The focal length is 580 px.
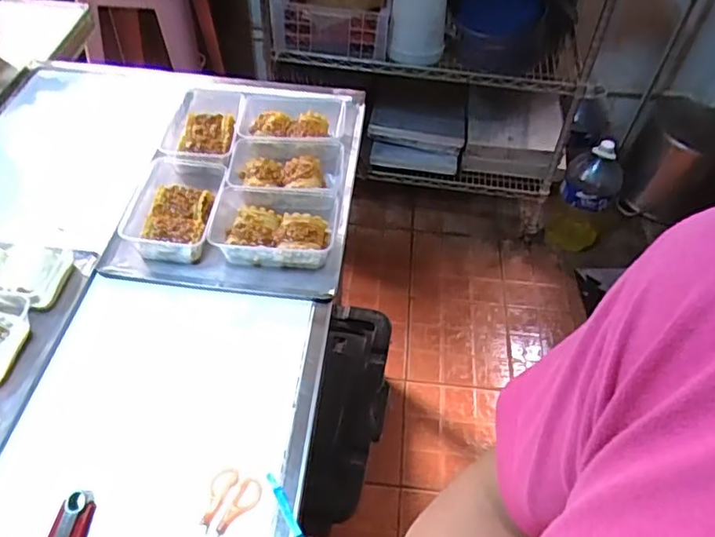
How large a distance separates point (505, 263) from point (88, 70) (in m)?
1.33

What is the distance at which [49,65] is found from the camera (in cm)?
111.5

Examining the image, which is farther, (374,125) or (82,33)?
(374,125)

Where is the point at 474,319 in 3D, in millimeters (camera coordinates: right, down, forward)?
(359, 155, 1792)

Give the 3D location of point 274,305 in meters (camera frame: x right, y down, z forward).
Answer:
(-0.111, 0.050, 0.784)

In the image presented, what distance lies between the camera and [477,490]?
389mm

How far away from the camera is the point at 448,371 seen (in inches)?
66.39

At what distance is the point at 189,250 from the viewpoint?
78.7 cm

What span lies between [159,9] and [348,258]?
91.0 centimetres

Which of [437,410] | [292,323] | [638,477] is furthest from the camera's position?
[437,410]

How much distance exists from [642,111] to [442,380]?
1.15 m

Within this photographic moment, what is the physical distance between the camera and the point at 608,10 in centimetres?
145.2

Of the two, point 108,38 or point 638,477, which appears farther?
point 108,38

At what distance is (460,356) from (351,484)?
836 mm

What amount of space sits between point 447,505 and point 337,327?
791 millimetres

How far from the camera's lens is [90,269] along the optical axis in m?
0.80

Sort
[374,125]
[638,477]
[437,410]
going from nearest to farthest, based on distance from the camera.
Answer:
[638,477]
[437,410]
[374,125]

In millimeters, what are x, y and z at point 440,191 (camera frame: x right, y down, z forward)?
(278, -255, 1949)

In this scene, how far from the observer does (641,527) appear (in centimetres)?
20.7

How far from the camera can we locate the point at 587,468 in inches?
9.95

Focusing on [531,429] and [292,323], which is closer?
[531,429]

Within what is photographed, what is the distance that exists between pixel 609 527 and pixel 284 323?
593 millimetres

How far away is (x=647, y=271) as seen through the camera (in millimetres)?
237
